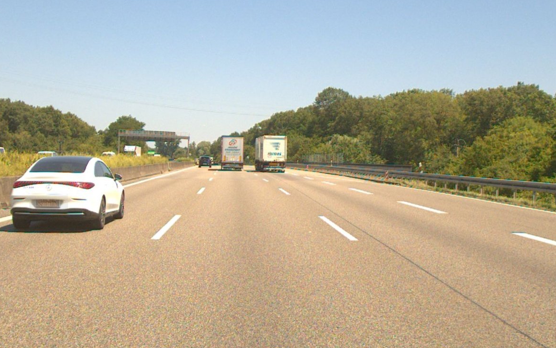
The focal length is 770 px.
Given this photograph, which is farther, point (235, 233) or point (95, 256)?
point (235, 233)

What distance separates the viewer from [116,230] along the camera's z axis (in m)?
15.7

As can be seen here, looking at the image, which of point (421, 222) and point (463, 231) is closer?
point (463, 231)

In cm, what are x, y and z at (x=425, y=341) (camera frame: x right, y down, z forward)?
(126, 136, 664)

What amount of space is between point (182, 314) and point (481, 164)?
35577 mm

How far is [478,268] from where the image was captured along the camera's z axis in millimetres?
10950

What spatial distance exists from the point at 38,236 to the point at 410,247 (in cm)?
694

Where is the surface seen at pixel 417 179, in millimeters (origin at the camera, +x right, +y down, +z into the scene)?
(8431, 327, 46439)

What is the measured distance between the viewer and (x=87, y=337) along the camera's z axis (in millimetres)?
6572

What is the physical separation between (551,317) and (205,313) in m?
3.40

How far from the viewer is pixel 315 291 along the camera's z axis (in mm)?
8909

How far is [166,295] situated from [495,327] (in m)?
3.52

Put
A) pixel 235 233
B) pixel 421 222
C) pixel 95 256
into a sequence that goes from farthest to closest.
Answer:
pixel 421 222, pixel 235 233, pixel 95 256

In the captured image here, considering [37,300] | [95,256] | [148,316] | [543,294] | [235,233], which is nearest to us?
[148,316]

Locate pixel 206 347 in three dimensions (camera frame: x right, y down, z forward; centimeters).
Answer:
(-58, 134, 627)

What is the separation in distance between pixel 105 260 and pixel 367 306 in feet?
15.5

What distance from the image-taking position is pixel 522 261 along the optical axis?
11.8 metres

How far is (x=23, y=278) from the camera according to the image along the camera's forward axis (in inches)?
381

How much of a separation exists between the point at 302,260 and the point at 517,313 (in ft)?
14.2

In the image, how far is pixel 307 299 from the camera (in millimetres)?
8375

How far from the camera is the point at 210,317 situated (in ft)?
24.1

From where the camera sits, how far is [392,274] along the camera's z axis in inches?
405

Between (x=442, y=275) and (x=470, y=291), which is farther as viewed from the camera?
(x=442, y=275)
